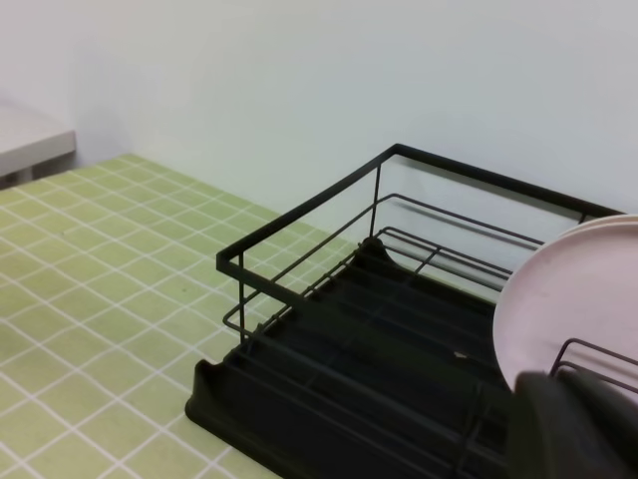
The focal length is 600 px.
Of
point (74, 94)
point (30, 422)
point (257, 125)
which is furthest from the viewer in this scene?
point (74, 94)

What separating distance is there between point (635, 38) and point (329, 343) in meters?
0.36

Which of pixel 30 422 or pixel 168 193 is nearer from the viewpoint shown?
pixel 30 422

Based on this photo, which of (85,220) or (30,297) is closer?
(30,297)

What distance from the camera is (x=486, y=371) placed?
52.8cm

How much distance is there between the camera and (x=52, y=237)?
652 mm

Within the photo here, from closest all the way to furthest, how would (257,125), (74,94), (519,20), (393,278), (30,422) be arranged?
1. (30,422)
2. (519,20)
3. (393,278)
4. (257,125)
5. (74,94)

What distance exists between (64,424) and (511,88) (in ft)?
1.55

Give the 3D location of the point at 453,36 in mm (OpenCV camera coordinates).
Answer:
(136, -207, 573)

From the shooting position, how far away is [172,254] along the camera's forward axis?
0.65 m

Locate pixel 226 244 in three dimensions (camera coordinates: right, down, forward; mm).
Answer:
(-92, -14, 685)

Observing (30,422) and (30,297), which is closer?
(30,422)

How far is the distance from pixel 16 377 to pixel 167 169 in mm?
438

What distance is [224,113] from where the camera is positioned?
0.76 metres

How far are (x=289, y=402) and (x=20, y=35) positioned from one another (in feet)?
2.42

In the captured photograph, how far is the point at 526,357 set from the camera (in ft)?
1.53

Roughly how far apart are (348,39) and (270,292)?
34.5 centimetres

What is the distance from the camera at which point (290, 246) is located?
0.69 metres

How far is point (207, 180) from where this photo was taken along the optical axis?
2.691ft

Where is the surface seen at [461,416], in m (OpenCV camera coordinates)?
(0.119, 0.125, 0.477)

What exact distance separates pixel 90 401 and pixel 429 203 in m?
0.40

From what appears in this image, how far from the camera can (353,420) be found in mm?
455

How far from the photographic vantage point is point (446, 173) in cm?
63.7
